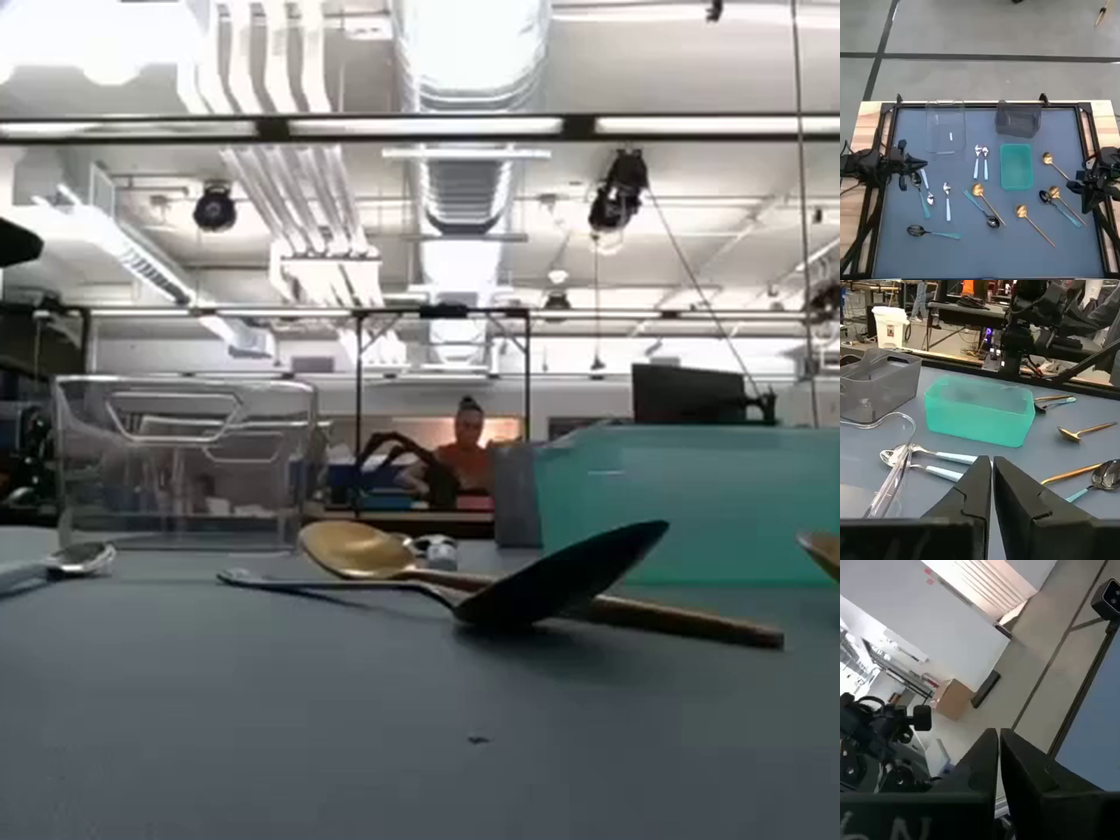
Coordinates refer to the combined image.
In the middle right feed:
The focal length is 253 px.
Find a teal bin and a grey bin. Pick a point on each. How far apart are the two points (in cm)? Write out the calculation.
Teal bin: pixel (978, 414), depth ≈ 40.5 cm
Grey bin: pixel (865, 385), depth ≈ 40.0 cm
Difference across the image ≈ 18.5 cm
Depth difference = 40.5 - 40.0 = 0.5 cm
Distance = √(difference across the image² + depth difference²) = √(18.5² + 0.5²) = 18.5 cm
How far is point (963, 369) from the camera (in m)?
0.76
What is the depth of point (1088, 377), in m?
0.80
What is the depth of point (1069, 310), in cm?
56.2
